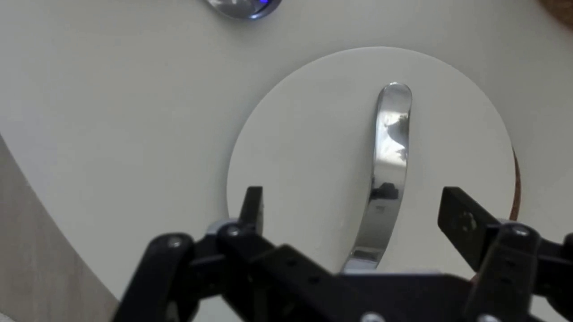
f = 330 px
The white lid located at (299, 134) sits 0.229 meters from the camera.
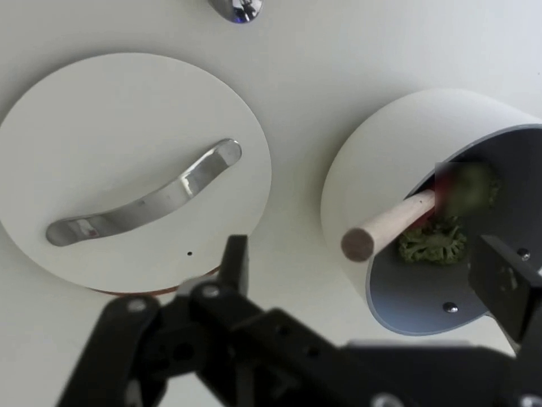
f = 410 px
The white lid located at (130, 167) sits 0.317 meters from the camera.
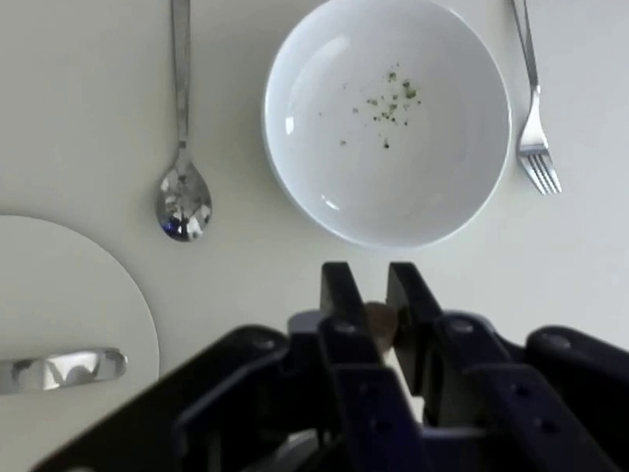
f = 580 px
The fork located at (533, 134) sits 0.489 meters from the camera.
